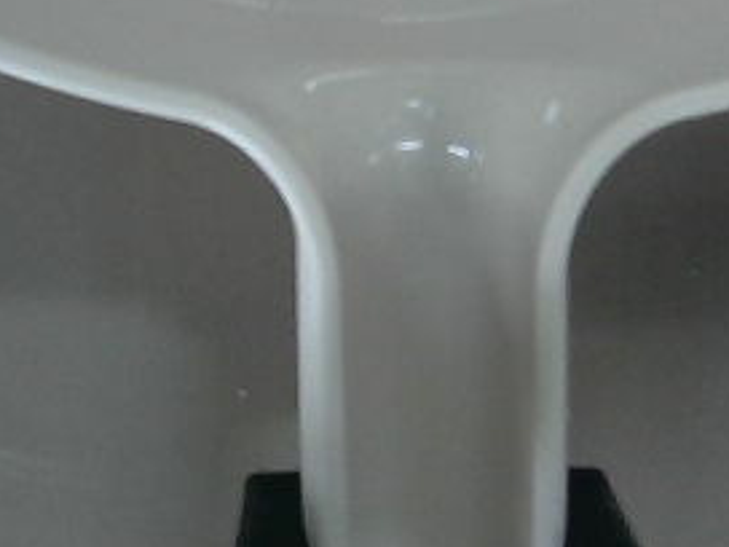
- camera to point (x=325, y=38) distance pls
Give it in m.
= 0.165
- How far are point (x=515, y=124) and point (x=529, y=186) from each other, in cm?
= 0.8
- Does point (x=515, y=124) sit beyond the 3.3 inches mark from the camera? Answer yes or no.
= yes
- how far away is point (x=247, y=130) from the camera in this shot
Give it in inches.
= 5.5
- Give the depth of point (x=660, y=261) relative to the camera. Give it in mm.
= 216
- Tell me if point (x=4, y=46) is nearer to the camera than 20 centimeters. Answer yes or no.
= yes
